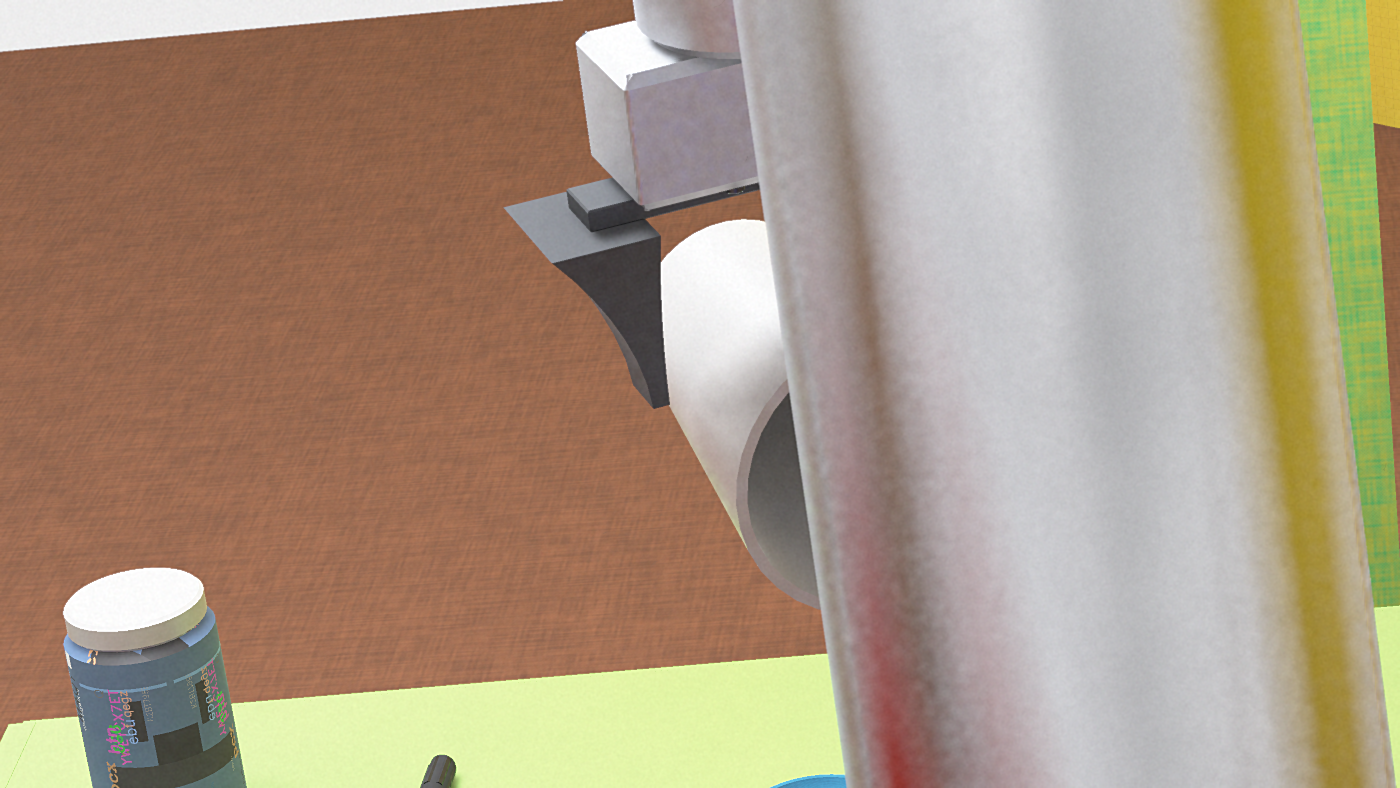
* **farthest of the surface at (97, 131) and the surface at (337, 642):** the surface at (97, 131)
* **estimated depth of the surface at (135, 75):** 16 feet
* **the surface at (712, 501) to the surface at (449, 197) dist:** 3 feet
